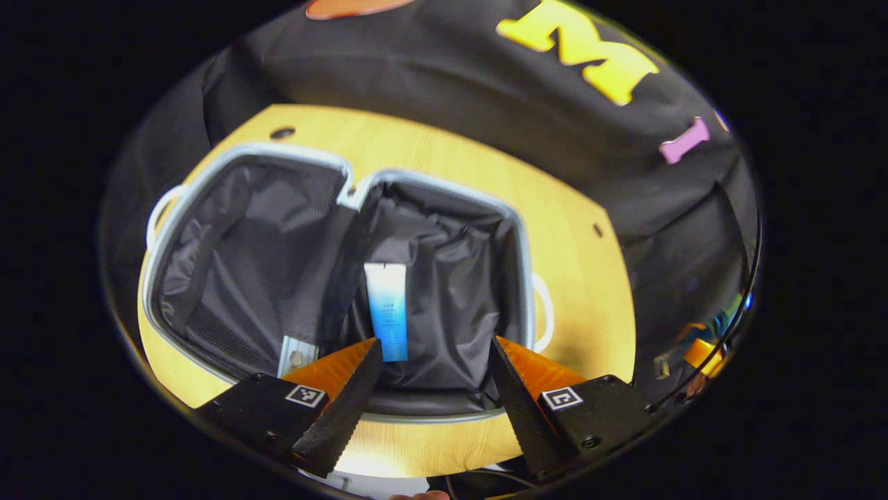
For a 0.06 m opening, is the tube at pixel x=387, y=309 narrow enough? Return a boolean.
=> true
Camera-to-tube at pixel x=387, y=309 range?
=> 0.216 m
